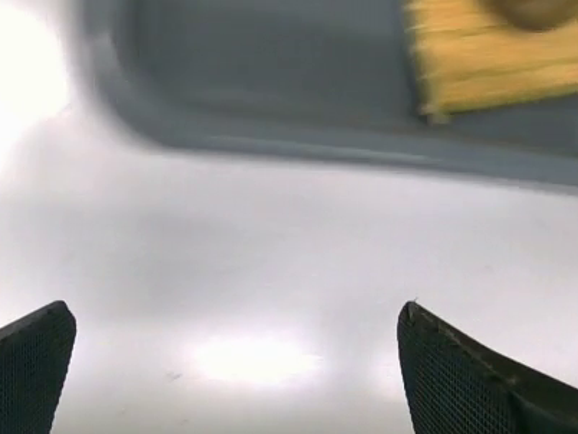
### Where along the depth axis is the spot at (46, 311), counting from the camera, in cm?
It's about 13.2 centimeters away.

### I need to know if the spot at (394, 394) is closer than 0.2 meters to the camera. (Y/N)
N

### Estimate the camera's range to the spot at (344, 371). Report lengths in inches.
Depth: 19.2 inches.

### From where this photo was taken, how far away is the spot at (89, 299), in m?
0.389 meters.

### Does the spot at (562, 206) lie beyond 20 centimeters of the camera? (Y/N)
Y

